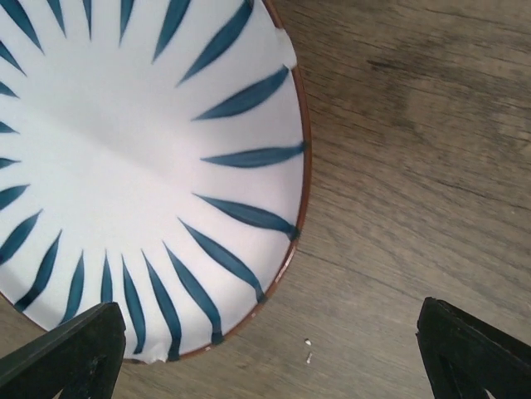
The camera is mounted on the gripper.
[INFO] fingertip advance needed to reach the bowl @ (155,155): 8.2 centimetres
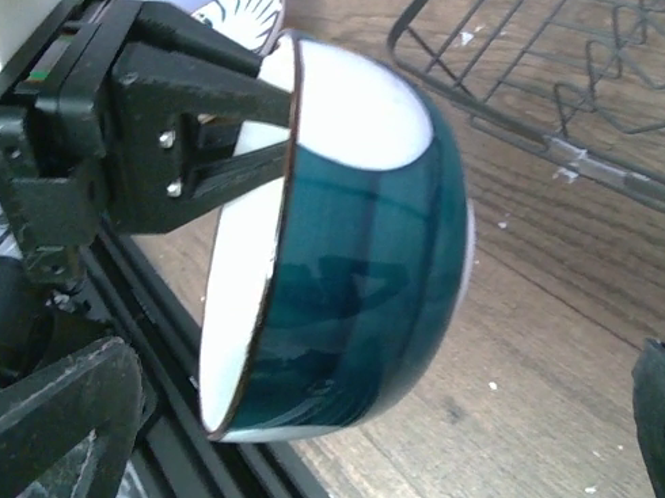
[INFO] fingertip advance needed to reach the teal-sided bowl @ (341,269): 1.9 centimetres
